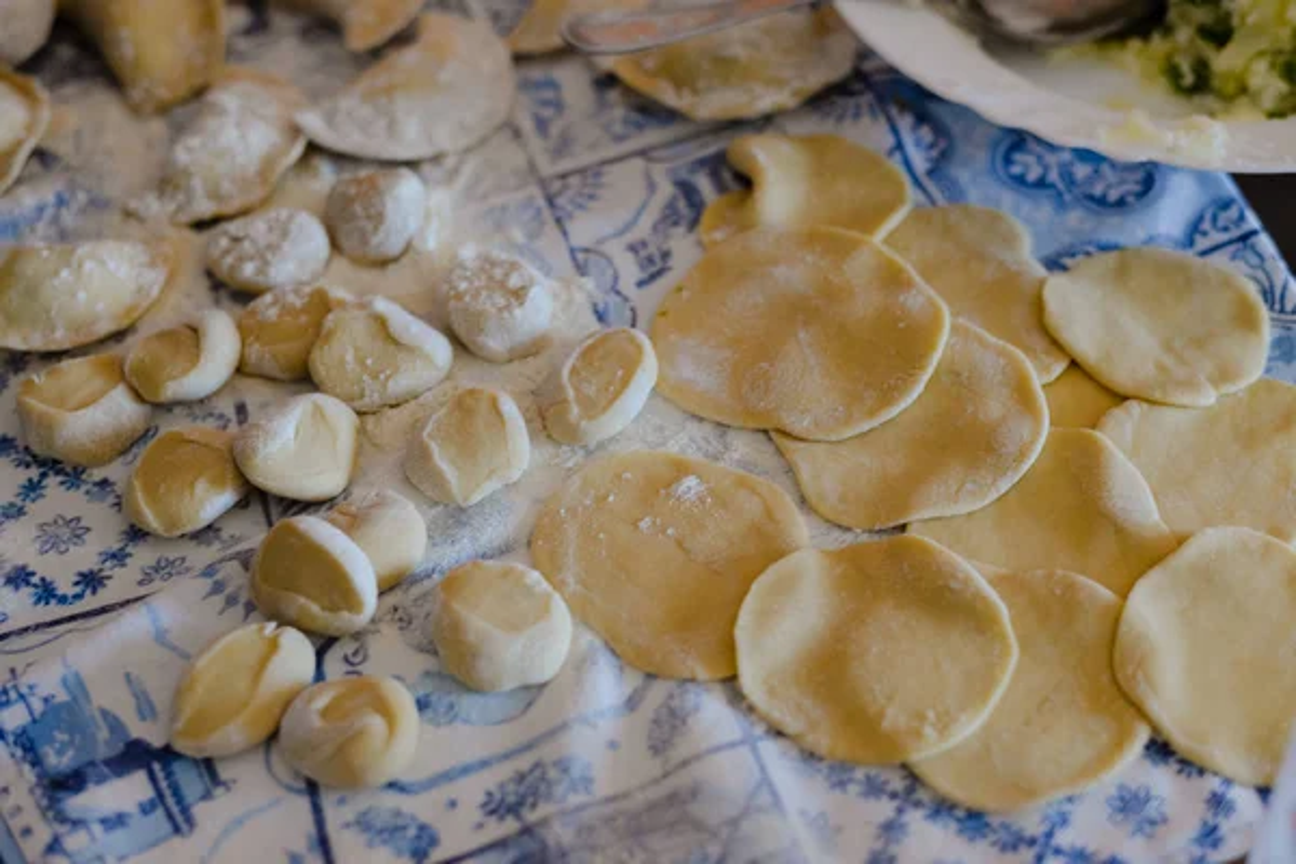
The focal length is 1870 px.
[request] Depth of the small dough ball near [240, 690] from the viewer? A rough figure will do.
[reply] About 48 cm
